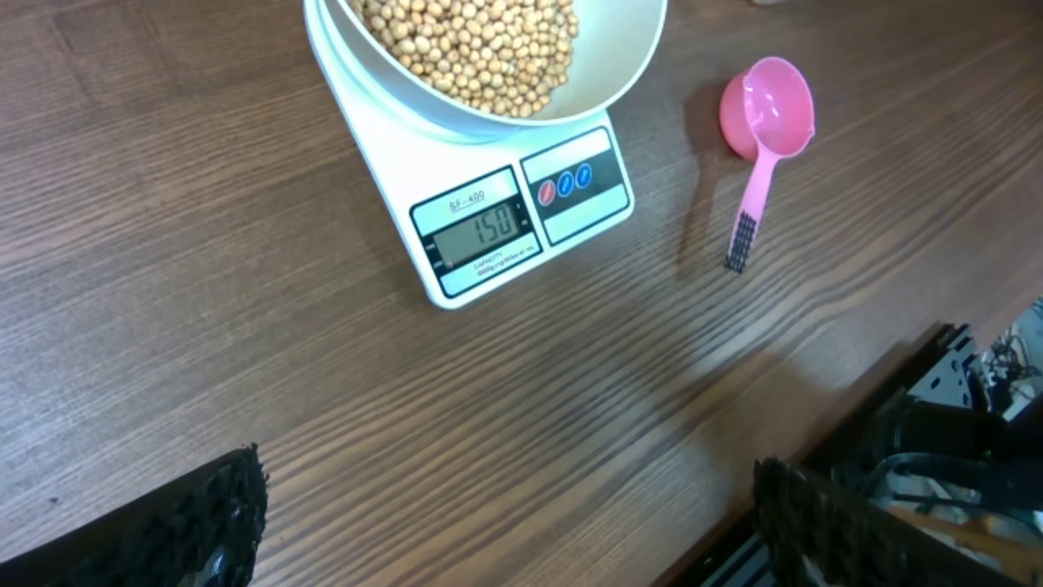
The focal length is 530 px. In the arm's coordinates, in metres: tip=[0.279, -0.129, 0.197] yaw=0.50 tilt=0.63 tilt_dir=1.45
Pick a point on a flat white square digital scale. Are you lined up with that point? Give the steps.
Flat white square digital scale: at (489, 229)
Where the gripper would land if it went straight down: (371, 371)
Error right in the picture: about 0.062 m
Error up in the picture: about 0.081 m
Picture right, in the arm's axes = (cos(yaw), sin(yaw)) = (cos(0.50), sin(0.50)) = (0.878, 0.479)
Picture up, in the arm's axes = (-sin(yaw), cos(yaw)) = (-0.479, 0.878)
Move = error right * picture right + error up * picture up = 0.062 * (0.878, 0.479) + 0.081 * (-0.479, 0.878) = (0.016, 0.101) m
Goal = tip + move = (0.279, -0.129) + (0.016, 0.101) = (0.295, -0.028) m
Distance to move = sqrt(0.016^2 + 0.101^2) = 0.102 m
Lined up (within 0.02 m)? 0.102 >= 0.02, so no
